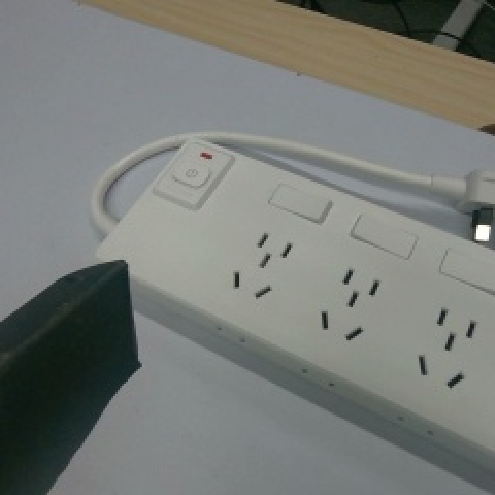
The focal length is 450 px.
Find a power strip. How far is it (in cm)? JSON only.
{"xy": [337, 310], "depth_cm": 19.4}
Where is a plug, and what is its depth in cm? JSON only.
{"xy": [493, 196], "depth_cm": 21.2}
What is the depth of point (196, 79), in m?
0.310
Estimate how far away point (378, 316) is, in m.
0.192
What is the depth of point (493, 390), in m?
0.175
